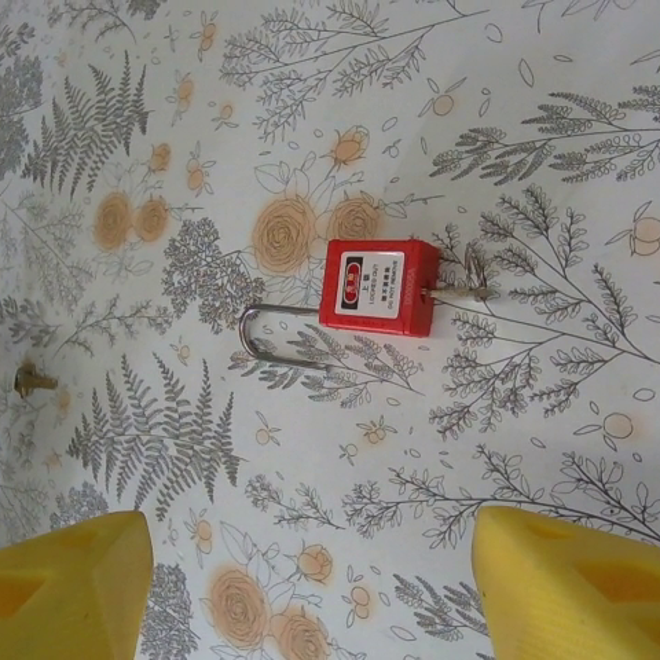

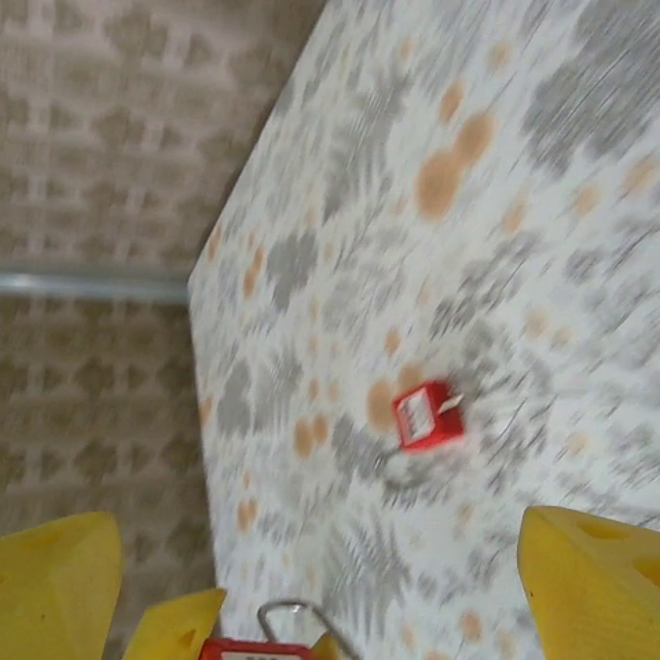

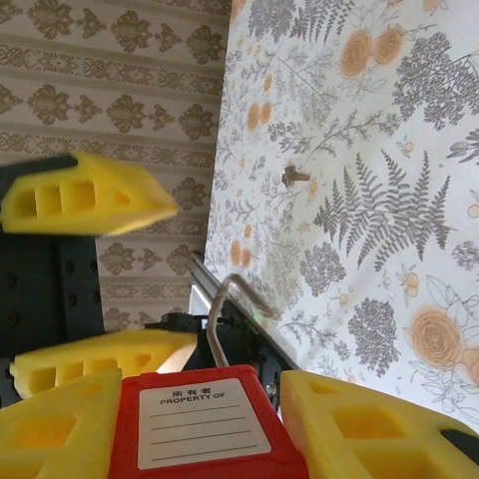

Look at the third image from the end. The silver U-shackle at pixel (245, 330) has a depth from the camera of 29 centimetres.
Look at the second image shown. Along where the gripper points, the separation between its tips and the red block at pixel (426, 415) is 22 centimetres.
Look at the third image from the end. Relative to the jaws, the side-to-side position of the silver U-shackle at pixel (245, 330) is 3 centimetres left.
